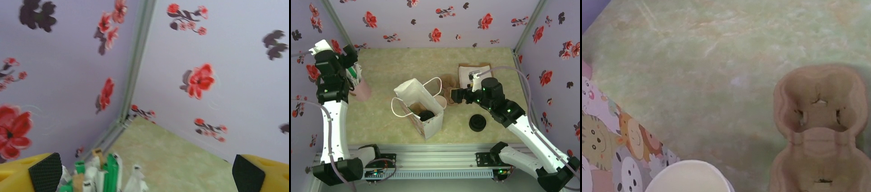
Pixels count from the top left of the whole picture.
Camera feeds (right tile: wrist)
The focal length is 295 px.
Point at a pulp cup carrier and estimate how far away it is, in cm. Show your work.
Position in the image: (823, 157)
Endpoints: (778, 153), (869, 159)
Apparent span = √((869 − 778)² + (159 − 153)²) = 91 px
Actual span ≈ 9.1 cm
Depth = focal length × actual span ÷ apparent span = 295 × 9.1 ÷ 91 = 29.5 cm
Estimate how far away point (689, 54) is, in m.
0.563
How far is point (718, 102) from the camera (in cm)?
47.2
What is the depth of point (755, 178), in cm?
38.0
